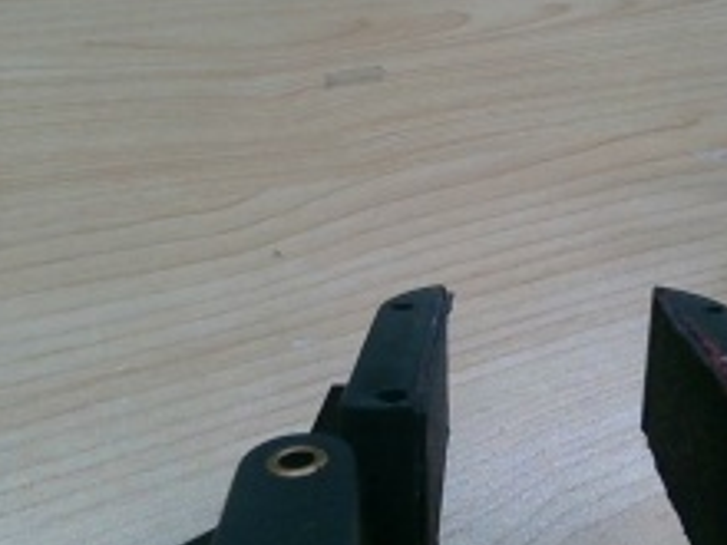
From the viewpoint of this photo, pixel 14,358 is 22.7 cm away.
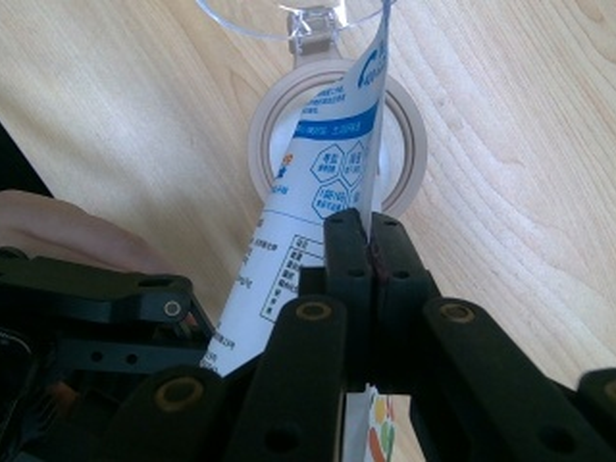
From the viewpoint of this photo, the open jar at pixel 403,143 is 18.2 cm away.
